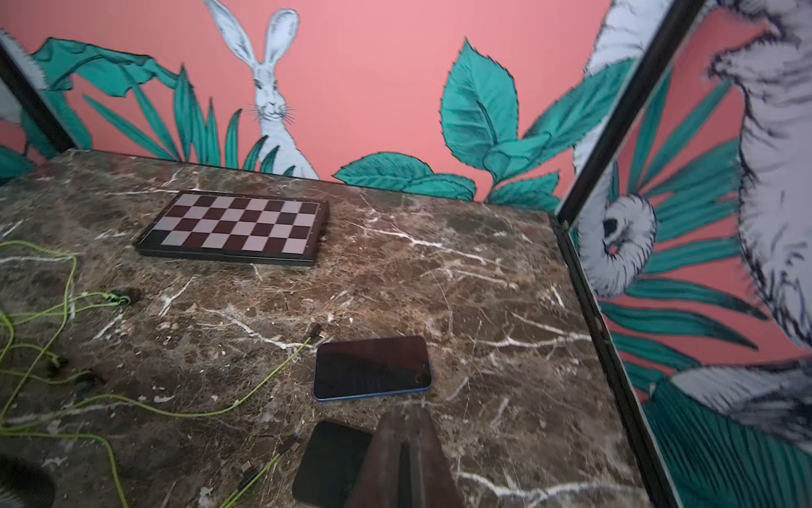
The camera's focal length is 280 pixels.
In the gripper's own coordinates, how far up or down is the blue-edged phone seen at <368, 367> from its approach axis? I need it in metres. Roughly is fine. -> 0.19 m down.
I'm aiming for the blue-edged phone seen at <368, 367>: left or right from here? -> Left.
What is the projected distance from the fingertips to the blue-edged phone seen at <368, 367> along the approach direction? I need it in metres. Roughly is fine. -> Around 0.21 m.
